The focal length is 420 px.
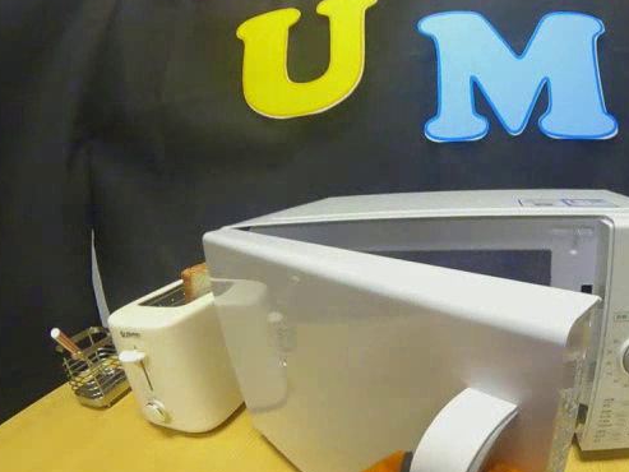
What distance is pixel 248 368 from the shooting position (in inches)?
12.45

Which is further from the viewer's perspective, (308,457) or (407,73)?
(407,73)

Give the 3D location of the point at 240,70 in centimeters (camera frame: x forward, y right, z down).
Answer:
(83.8, -18.4, -40.7)

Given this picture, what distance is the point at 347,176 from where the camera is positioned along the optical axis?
2.553 feet

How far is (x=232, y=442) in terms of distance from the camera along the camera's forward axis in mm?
393

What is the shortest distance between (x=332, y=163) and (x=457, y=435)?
0.72m

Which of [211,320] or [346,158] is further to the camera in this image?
[346,158]

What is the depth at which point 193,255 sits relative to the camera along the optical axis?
3.031 feet

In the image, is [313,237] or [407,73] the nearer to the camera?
[313,237]

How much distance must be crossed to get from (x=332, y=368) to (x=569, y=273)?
0.588ft

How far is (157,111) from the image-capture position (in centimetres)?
90.9

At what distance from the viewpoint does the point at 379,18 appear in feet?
2.36

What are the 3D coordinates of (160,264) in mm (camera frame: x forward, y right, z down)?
(956, -375, 64)

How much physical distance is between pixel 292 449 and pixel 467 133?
626mm

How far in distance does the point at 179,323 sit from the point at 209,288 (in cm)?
9.6

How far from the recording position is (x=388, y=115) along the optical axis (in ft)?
2.41

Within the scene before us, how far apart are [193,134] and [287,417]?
0.78 metres

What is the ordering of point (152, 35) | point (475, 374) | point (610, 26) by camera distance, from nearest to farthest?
point (475, 374), point (610, 26), point (152, 35)

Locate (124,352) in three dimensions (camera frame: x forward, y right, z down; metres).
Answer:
(0.419, -0.222, 0.134)

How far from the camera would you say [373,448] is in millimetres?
174

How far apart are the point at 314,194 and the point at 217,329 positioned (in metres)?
0.42

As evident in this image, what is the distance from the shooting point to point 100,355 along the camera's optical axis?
1.992 ft

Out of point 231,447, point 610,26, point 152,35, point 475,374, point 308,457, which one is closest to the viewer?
point 475,374
